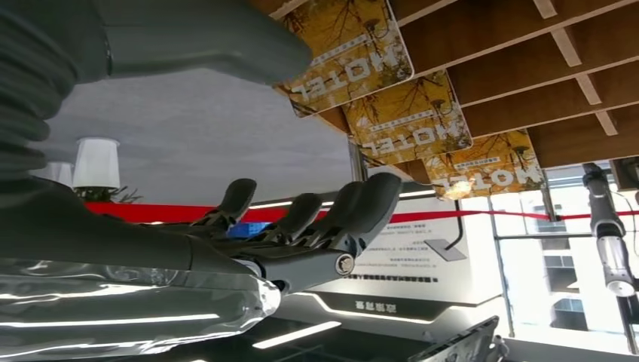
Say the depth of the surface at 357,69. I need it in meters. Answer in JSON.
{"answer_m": 0.140}

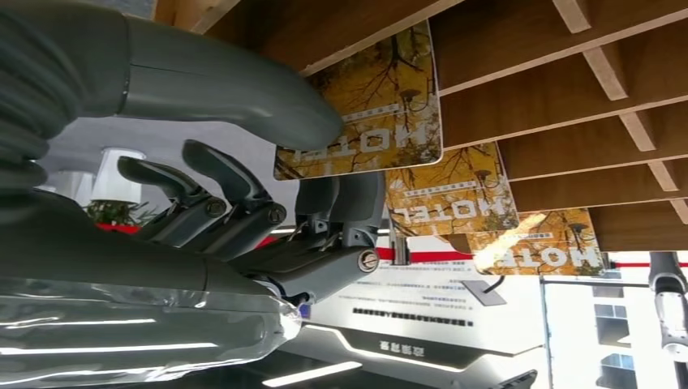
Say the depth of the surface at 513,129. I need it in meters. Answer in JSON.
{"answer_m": 0.130}

